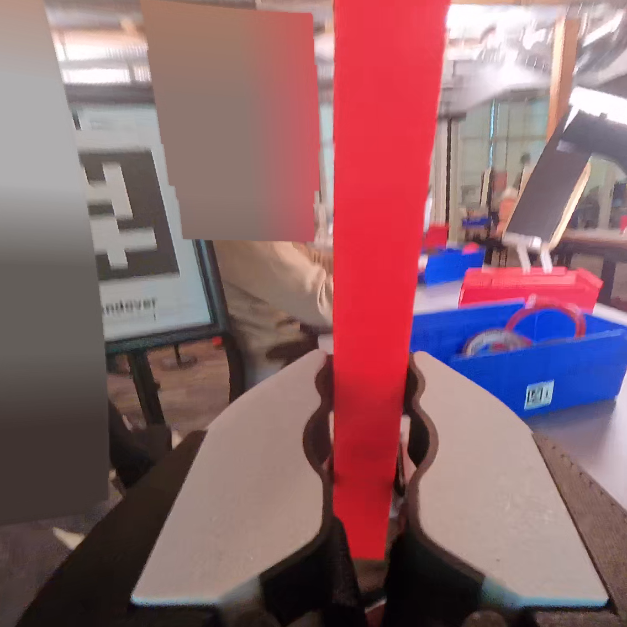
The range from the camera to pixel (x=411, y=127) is 9cm.
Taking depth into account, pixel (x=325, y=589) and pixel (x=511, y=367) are 48cm apart.
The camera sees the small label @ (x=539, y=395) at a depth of 52cm.
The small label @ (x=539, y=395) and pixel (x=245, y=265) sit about 70cm from each other.
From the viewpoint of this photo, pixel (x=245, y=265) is 104cm away.
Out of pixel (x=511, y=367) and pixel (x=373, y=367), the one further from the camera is pixel (x=511, y=367).
